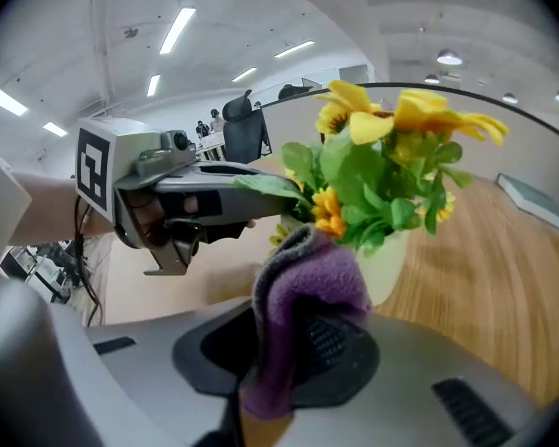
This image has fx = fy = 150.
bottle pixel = Bottle not visible.
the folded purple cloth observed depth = 8.2 centimeters.
